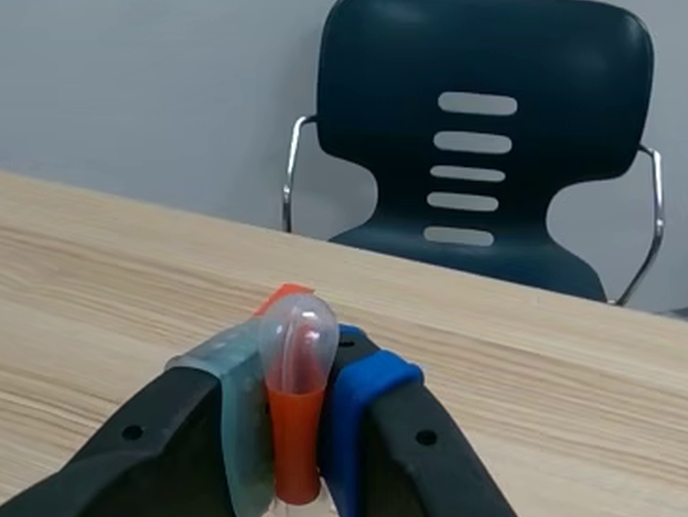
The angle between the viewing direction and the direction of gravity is 62°.
